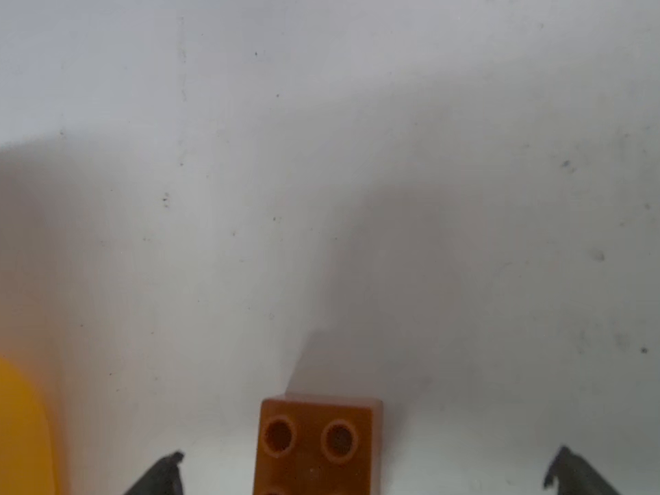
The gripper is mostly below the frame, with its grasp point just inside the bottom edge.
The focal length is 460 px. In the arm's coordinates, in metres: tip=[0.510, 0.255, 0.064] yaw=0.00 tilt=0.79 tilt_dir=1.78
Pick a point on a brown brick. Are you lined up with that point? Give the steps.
Brown brick: at (313, 474)
Spot straight below the gripper: (402, 449)
Gap right in the image ≈ -0.020 m
Gap up in the image ≈ -0.003 m
Image right, in the arm's axes = (cos(yaw), sin(yaw)) = (cos(0.00), sin(0.00)) = (1.000, 0.000)
Image up, in the arm's axes = (-sin(yaw), cos(yaw)) = (0.000, 1.000)
Move = gap right * image right + gap up * image up = -0.020 * (1.000, 0.000) + (-0.003) * (0.000, 1.000) = (-0.020, -0.003) m
Target = tip + move = (0.510, 0.255) + (-0.020, -0.003) = (0.490, 0.252) m
Distance to move = sqrt((-0.020)^2 + (-0.003)^2) = 0.02022 m
Lined up (within 0.02 m)? 0.02022 >= 0.02, so no
